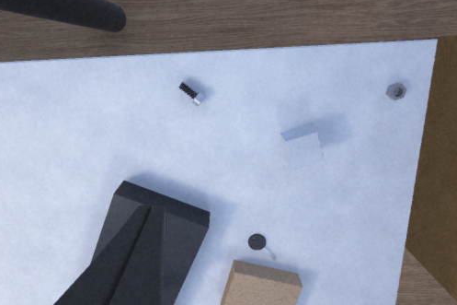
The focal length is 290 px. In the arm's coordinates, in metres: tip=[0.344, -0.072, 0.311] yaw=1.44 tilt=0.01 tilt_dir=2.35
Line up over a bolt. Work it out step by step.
Bolt: at (192, 94)
Going straight down, the gripper lands at: (199, 104)
Gap right in the image ≈ -0.009 m
Gap up in the image ≈ 0.013 m
Image right, in the arm's axes = (cos(yaw), sin(yaw)) = (cos(1.44), sin(1.44)) = (0.130, 0.991)
Image up, in the arm's axes = (-sin(yaw), cos(yaw)) = (-0.991, 0.130)
Move = gap right × image right + gap up × image up = -0.009 × (0.130, 0.991) + 0.013 × (-0.991, 0.130) = (-0.014, -0.007) m
New position = tip + move = (0.344, -0.072) + (-0.014, -0.007) = (0.330, -0.079) m
Length of the move = √((-0.014)² + (-0.007)²) = 0.016 m
Lined up to begin with (within 0.02 m)? 0.016 < 0.02, so yes
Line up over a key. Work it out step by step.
Key: at (259, 244)
Going straight down, the gripper lands at: (199, 104)
Gap right in the image ≈ 0.081 m
Gap up in the image ≈ -0.224 m
Image right, in the arm's axes = (cos(yaw), sin(yaw)) = (cos(1.44), sin(1.44)) = (0.130, 0.991)
Image up, in the arm's axes = (-sin(yaw), cos(yaw)) = (-0.991, 0.130)
Move = gap right × image right + gap up × image up = 0.081 × (0.130, 0.991) + (-0.224) × (-0.991, 0.130) = (0.233, 0.051) m
New position = tip + move = (0.344, -0.072) + (0.233, 0.051) = (0.577, -0.021) m
Length of the move = √(0.233² + 0.051²) = 0.239 m
Lined up to begin with (within 0.02 m)? 0.239 ≥ 0.02, so no
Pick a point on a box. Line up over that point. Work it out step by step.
Box: at (260, 286)
Going straight down, the gripper lands at: (199, 104)
Gap right in the image ≈ 0.080 m
Gap up in the image ≈ -0.279 m
Image right, in the arm's axes = (cos(yaw), sin(yaw)) = (cos(1.44), sin(1.44)) = (0.130, 0.991)
Image up, in the arm's axes = (-sin(yaw), cos(yaw)) = (-0.991, 0.130)
Move = gap right × image right + gap up × image up = 0.080 × (0.130, 0.991) + (-0.279) × (-0.991, 0.130) = (0.287, 0.043) m
New position = tip + move = (0.344, -0.072) + (0.287, 0.043) = (0.631, -0.029) m
Length of the move = √(0.287² + 0.043²) = 0.290 m
Lined up to begin with (within 0.02 m)? 0.290 ≥ 0.02, so no
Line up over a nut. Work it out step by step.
Nut: at (400, 91)
Going straight down, the gripper lands at: (199, 104)
Gap right in the image ≈ 0.262 m
Gap up in the image ≈ 0.006 m
Image right, in the arm's axes = (cos(yaw), sin(yaw)) = (cos(1.44), sin(1.44)) = (0.130, 0.991)
Image up, in the arm's axes = (-sin(yaw), cos(yaw)) = (-0.991, 0.130)
Move = gap right × image right + gap up × image up = 0.262 × (0.130, 0.991) + 0.006 × (-0.991, 0.130) = (0.028, 0.260) m
New position = tip + move = (0.344, -0.072) + (0.028, 0.260) = (0.372, 0.188) m
Length of the move = √(0.028² + 0.260²) = 0.262 m
Lined up to begin with (within 0.02 m)? 0.262 ≥ 0.02, so no
